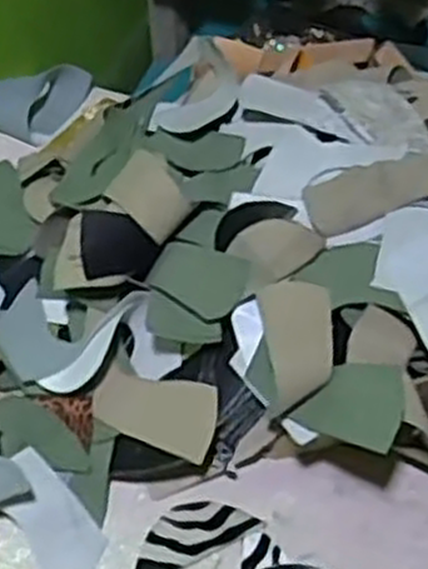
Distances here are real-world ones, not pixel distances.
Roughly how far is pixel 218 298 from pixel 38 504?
0.657 feet

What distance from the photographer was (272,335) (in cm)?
65.7

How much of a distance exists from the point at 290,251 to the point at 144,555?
0.803 ft

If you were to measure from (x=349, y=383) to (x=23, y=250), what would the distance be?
1.100ft

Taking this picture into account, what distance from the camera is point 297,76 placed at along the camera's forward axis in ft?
2.591

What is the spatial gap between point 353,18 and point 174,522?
0.836m

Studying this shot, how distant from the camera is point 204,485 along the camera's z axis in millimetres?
702

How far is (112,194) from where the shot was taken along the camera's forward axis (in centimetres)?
69.1

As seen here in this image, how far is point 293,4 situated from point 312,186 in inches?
26.48

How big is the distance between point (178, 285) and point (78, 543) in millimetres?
200

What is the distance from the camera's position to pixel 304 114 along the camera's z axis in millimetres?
733

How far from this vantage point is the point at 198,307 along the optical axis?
0.674 metres

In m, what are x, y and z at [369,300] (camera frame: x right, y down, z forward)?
(0.110, 0.010, 0.657)

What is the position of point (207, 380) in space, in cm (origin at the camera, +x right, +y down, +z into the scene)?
(-0.6, 7.0, 67.3)

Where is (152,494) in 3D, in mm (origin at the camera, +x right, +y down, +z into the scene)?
(-48, 158, 702)

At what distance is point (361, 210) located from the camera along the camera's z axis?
0.695 m

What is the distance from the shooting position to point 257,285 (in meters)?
0.673

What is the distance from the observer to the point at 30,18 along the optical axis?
97.3cm
